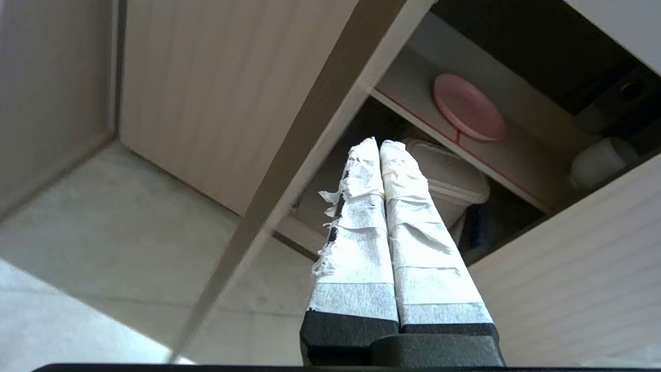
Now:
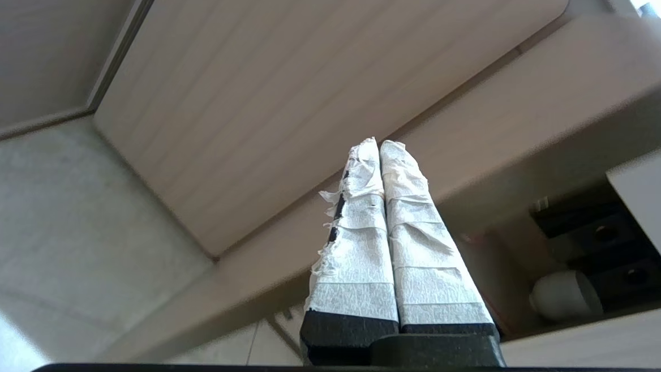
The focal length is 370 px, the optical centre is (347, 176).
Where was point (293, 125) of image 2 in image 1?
[285, 82]
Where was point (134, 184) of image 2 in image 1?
[174, 185]
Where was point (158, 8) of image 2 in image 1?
[132, 16]
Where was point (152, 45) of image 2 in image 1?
[140, 53]
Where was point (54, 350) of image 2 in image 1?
[159, 334]
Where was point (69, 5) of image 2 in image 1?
[58, 40]
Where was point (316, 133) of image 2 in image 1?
[307, 81]
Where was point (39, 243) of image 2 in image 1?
[116, 254]
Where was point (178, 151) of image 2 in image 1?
[198, 142]
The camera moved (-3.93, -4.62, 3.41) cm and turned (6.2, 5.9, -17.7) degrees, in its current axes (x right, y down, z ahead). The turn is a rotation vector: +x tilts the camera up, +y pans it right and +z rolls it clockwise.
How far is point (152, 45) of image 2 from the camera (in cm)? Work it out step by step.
Match in image 1: (140, 53)
Lens distortion: small
Corrected for the turn = (140, 53) rotated by (-6.2, -5.9, 17.7) degrees = (140, 26)
Disparity in y = 26 - 45 = -19 px
Pixels from centre = 26 - 176 = -150 px
Depth = (focal length * move down - pixels from centre * move ahead) / disparity = (370 * (-4.62) - (-150) * 3.41) / (-19) = (-1709.4 - (-511.5)) / (-19) = -1197.9 / (-19) = 63.0 cm
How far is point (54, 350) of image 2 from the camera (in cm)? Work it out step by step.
Match in image 1: (159, 334)
Lens distortion: small
Corrected for the turn = (159, 334) rotated by (-6.2, -5.9, 17.7) degrees = (47, 316)
Disparity in y = 316 - 350 = -34 px
Pixels from centre = 316 - 176 = 140 px
Depth = (focal length * move down - pixels from centre * move ahead) / disparity = (370 * (-4.62) - 140 * 3.41) / (-34) = (-1709.4 - 477.4) / (-34) = -2186.8 / (-34) = 64.3 cm
